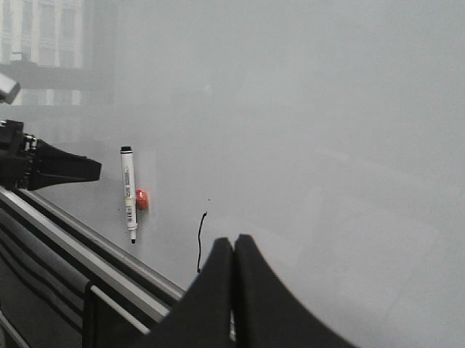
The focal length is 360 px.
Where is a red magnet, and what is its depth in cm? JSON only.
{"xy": [141, 195], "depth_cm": 49.5}
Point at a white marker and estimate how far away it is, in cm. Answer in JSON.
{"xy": [126, 151], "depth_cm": 48.7}
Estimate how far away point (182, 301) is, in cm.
7.7
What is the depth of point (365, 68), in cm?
29.2
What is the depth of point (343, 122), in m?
0.310
